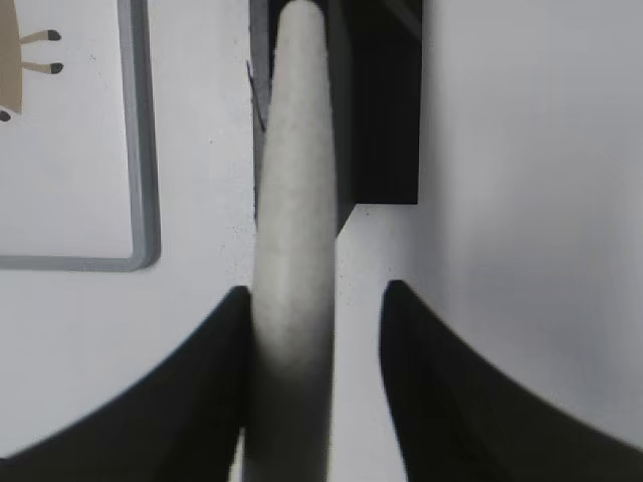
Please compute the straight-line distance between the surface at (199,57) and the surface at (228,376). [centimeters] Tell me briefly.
Measured in 3D, the distance from the surface at (199,57) to the surface at (228,376) is 18.5 centimeters.
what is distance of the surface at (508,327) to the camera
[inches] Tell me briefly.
The surface at (508,327) appears at a camera distance of 9.5 inches.
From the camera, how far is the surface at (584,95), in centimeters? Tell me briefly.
Looking through the camera, the surface at (584,95) is about 22.1 centimeters away.
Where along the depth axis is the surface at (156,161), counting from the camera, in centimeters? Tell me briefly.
From where the picture was taken, the surface at (156,161) is about 25.1 centimeters away.
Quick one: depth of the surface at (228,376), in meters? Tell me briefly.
The distance from the camera to the surface at (228,376) is 0.093 meters.
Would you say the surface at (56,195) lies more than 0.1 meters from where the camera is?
yes
